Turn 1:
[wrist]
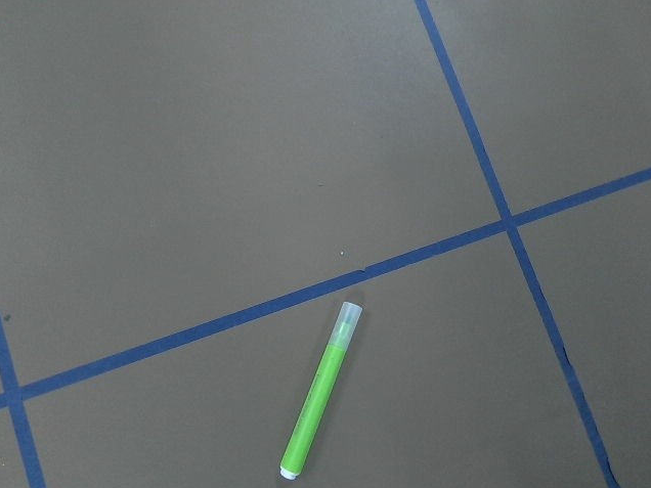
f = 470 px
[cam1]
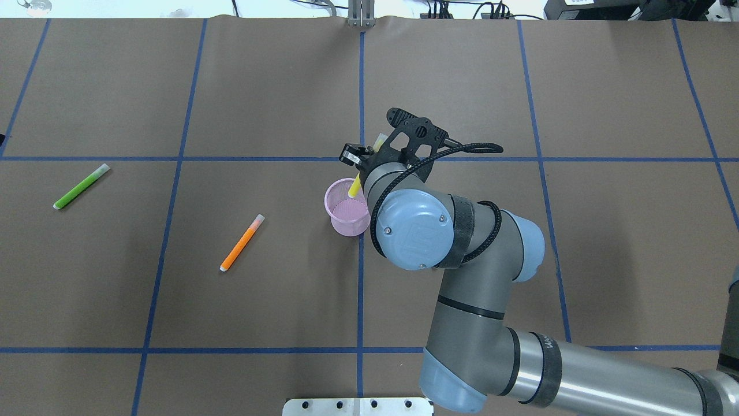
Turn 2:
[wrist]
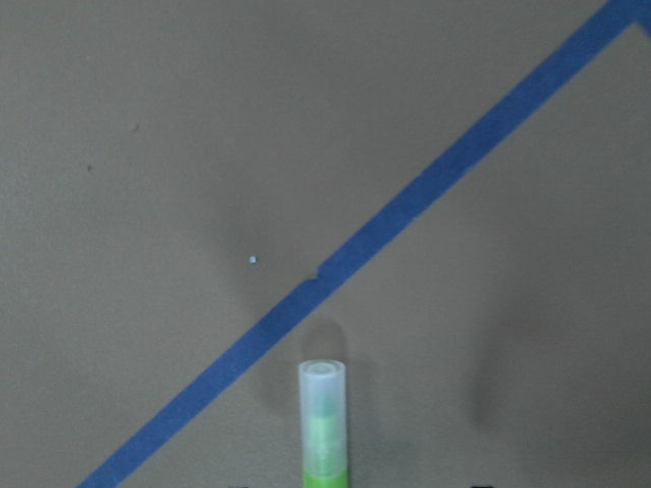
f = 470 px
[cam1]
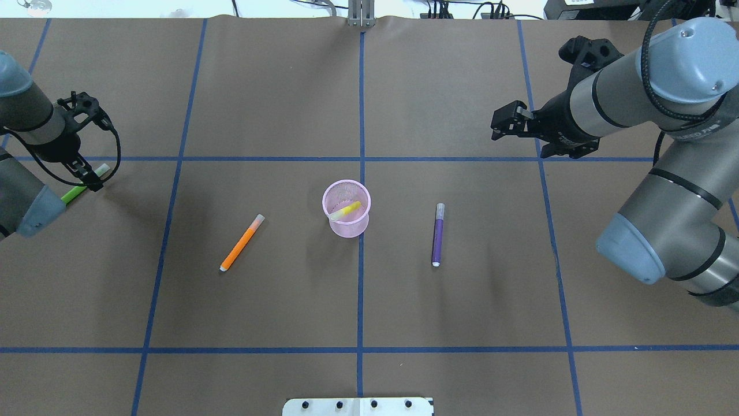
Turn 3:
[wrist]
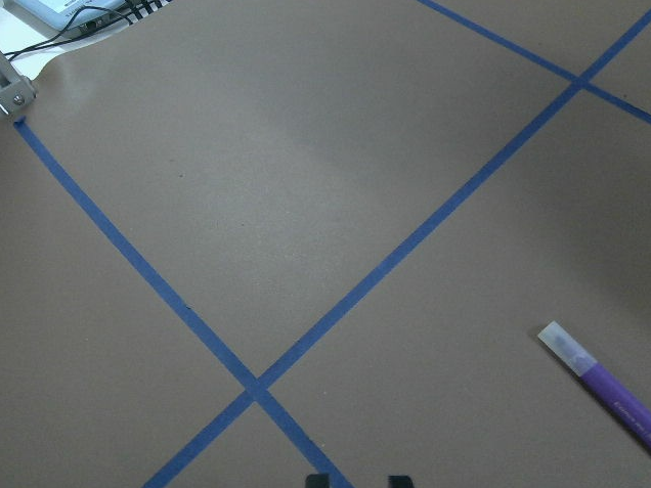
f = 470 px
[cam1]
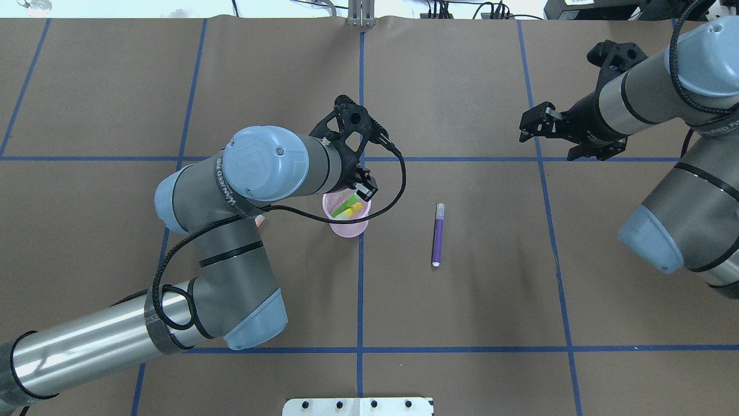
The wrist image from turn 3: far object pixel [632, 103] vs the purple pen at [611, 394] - pixel [632, 103]
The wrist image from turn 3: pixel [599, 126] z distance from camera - 41.1cm
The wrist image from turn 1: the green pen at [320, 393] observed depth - 35.0cm
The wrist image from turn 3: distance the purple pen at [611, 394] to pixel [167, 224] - 34.1cm
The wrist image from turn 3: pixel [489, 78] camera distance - 44.8cm
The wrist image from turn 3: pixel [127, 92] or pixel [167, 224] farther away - pixel [127, 92]
